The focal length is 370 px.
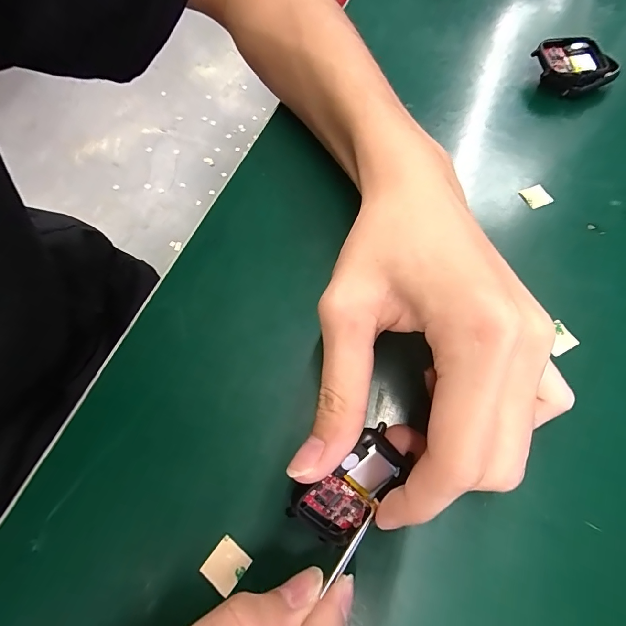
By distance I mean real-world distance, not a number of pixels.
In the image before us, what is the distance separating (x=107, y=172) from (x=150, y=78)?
495 mm

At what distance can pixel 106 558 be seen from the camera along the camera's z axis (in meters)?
0.164

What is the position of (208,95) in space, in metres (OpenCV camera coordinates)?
(-0.400, -0.851, 1.438)

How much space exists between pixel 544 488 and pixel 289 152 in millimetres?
242

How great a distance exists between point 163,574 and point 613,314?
0.241 m

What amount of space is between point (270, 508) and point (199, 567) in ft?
0.112

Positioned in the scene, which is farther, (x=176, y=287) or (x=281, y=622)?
(x=176, y=287)

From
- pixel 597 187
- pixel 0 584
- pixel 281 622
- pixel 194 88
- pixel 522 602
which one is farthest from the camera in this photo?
pixel 194 88

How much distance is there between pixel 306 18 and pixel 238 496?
26.3cm

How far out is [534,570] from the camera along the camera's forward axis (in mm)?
145

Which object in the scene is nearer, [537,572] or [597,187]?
[537,572]

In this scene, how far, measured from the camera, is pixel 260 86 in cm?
136.1

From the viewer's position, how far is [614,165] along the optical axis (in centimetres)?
22.0

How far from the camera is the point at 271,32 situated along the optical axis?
23.4 centimetres

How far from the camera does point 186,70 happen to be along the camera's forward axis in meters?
1.505

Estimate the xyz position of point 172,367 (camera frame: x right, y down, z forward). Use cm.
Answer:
(-6.9, 2.7, 19.4)

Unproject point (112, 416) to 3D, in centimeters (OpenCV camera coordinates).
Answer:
(-9.2, 4.8, 18.3)

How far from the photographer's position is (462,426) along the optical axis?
113 millimetres

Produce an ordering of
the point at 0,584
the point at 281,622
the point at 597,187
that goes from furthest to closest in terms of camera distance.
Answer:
the point at 597,187 > the point at 0,584 > the point at 281,622

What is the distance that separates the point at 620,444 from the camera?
0.514 ft

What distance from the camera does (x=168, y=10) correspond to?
250 millimetres
